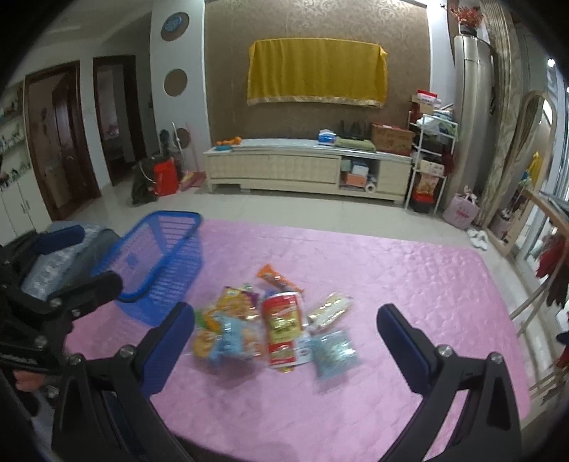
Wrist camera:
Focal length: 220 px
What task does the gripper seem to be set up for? Picking up snack packets, perhaps into the basket
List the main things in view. Gripper, packets, blue basket, pink cover, cream cabinet, yellow cloth, shelf rack, doorways
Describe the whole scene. A dark gripper reaches over a pink covered surface with a group of colourful packets and a blue basket on it. Behind it is a bright room with a long cream cabinet, a yellow cloth hanging on a brown wall panel, and a white shelf rack. There are open doorways on the left and a tall silver cylinder on the right.
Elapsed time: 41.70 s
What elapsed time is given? 41.70 s
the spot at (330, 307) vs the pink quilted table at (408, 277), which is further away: The pink quilted table
